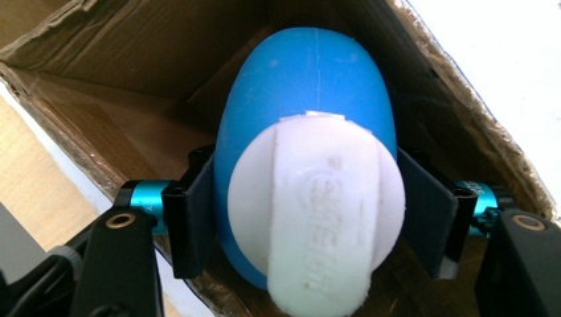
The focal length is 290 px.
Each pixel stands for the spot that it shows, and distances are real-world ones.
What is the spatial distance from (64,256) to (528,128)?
0.311 m

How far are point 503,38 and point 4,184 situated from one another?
0.418m

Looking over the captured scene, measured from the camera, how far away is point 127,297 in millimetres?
51

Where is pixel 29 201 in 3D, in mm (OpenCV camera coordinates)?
(-202, 35, 230)

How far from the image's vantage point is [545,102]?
0.234 m

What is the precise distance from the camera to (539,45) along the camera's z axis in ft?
0.754

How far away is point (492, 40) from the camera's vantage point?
23.0cm

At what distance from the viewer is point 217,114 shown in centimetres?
23.1

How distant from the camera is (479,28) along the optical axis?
0.230 metres

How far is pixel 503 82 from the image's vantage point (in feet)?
0.765

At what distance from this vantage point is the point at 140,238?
0.205 feet

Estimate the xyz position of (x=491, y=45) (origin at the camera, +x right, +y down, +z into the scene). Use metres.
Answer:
(0.171, -0.092, 0.231)

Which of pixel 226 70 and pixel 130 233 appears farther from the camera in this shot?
pixel 226 70

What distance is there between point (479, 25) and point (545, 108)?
8.8 cm

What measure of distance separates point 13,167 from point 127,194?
228 millimetres

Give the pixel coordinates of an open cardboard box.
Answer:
[134, 99]

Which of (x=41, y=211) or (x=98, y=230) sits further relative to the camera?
(x=41, y=211)
